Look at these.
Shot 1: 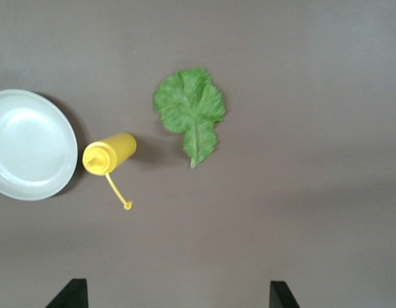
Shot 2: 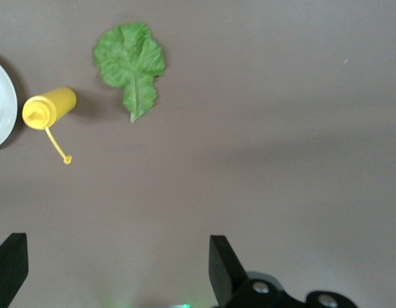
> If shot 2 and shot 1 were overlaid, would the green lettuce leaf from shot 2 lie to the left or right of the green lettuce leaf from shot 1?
Left
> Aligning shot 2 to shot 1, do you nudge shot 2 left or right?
Right
